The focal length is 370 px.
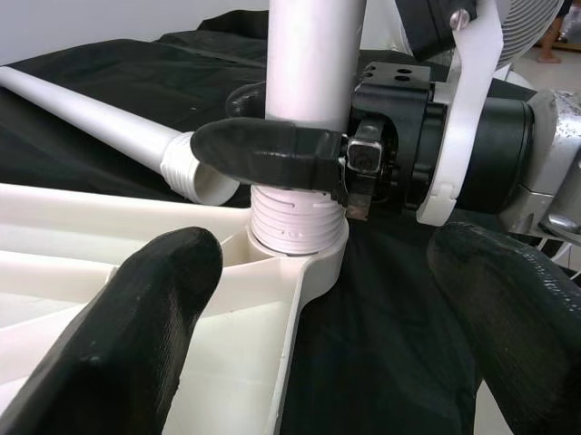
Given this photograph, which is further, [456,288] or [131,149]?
[131,149]

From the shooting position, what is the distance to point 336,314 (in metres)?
0.20

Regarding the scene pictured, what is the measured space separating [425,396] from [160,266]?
146 millimetres

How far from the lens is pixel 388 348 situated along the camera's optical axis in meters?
0.18

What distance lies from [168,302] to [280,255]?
0.395 feet

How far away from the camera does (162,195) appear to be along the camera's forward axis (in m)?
0.28

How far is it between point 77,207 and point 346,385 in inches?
7.38

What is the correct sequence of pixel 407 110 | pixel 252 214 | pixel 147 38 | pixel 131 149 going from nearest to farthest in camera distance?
pixel 407 110, pixel 252 214, pixel 131 149, pixel 147 38

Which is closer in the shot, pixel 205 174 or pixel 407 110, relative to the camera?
pixel 407 110

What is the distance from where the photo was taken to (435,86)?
5.84 inches

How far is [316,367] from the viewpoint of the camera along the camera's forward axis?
0.18m

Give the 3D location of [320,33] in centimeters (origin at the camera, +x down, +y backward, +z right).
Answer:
(-6.8, -13.7, 1.0)

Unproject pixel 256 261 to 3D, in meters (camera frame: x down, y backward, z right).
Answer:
(0.024, -0.200, -0.019)

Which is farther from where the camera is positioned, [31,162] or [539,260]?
[31,162]

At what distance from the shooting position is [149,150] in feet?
0.89

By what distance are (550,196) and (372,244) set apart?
11.8 cm

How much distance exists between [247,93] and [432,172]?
0.10 metres

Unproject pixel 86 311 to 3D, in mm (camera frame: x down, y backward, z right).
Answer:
(16, -62, -35)

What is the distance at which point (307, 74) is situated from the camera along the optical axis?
0.471ft

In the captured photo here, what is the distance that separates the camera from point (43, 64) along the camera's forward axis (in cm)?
47.7

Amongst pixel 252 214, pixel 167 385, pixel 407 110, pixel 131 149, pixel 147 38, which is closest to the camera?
pixel 167 385

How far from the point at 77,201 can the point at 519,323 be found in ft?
0.78

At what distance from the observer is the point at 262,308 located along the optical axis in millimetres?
191
